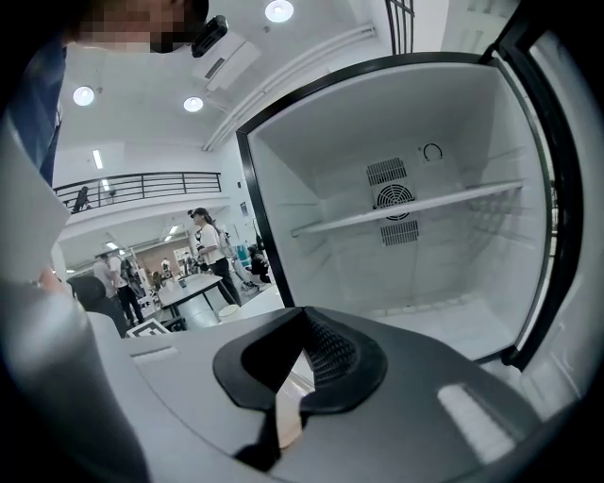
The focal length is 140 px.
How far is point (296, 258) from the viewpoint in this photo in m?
0.214

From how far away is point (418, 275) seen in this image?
0.944 ft

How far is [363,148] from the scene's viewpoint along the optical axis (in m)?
0.273

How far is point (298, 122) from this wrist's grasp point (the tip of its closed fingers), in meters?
0.218

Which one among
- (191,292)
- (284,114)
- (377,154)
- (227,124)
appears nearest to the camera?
(284,114)

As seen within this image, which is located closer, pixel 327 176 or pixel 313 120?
pixel 313 120

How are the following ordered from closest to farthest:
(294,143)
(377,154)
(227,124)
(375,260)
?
(294,143) → (377,154) → (375,260) → (227,124)

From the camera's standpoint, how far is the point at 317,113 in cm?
15.0

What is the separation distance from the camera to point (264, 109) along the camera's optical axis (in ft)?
0.491

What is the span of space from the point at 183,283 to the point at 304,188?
7.478 feet

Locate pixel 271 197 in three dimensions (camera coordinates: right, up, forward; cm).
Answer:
(-4.3, 5.7, 18.5)

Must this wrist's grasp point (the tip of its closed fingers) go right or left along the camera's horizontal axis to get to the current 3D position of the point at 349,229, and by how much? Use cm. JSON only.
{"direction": "right", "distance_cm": 12.0}

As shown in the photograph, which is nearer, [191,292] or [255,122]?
[255,122]

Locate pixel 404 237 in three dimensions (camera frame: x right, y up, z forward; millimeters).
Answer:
(232, 6, 290)

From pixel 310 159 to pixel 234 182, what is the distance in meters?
4.947

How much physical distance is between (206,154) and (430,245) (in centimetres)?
628.1

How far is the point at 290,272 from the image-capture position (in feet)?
0.636

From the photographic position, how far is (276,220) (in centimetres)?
18.8

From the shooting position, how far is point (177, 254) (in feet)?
12.594

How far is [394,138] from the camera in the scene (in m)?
0.237

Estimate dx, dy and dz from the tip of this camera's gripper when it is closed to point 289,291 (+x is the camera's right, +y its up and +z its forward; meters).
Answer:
(-0.013, -0.021, 0.090)

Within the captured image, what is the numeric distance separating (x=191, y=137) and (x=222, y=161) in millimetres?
1376

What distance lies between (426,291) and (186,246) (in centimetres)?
572.6

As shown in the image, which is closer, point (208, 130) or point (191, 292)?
point (191, 292)

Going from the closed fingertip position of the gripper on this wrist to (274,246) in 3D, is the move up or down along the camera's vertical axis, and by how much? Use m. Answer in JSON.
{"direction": "up", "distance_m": 0.044}

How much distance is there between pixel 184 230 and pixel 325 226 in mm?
5637

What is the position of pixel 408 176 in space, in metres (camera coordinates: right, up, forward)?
(0.231, 0.139, 0.260)
